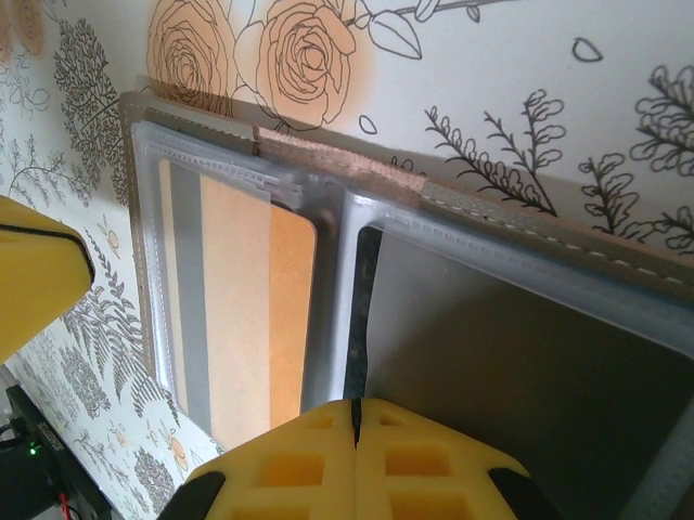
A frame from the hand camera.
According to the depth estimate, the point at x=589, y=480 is 0.064 m from the camera.
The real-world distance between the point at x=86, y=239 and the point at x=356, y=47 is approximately 0.168 m.
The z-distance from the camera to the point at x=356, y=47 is 0.078 m.
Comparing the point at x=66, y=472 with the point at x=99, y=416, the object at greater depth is the point at x=66, y=472.
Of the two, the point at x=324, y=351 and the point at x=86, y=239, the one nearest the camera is the point at x=324, y=351.
